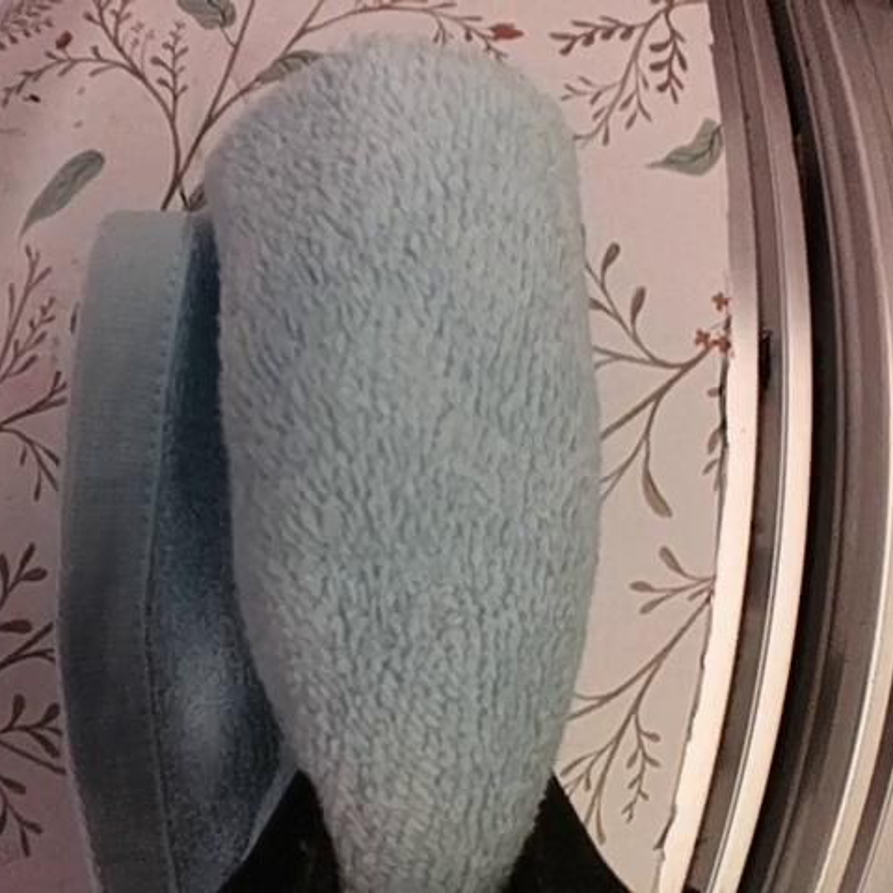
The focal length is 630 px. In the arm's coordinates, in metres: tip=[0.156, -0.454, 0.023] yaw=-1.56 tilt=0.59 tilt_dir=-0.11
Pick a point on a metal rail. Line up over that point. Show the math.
Metal rail: at (800, 467)
Going straight down, the gripper lands at: (416, 723)
Offset right in the picture: about 0.100 m
Offset up in the picture: about 0.051 m
Picture right, in the arm's axes = (cos(yaw), sin(yaw)) = (cos(-1.56), sin(-1.56)) = (0.011, -1.000)
Picture up, in the arm's axes = (-sin(yaw), cos(yaw)) = (1.000, 0.011)
Move = offset right * picture right + offset up * picture up = 0.100 * (0.011, -1.000) + 0.051 * (1.000, 0.011) = (0.052, -0.099) m
New position = tip + move = (0.156, -0.454) + (0.052, -0.099) = (0.208, -0.553) m
Distance to move = sqrt(0.052^2 + (-0.099)^2) = 0.112 m
Lined up before the move (within 0.02 m)? 0.112 >= 0.02, so no
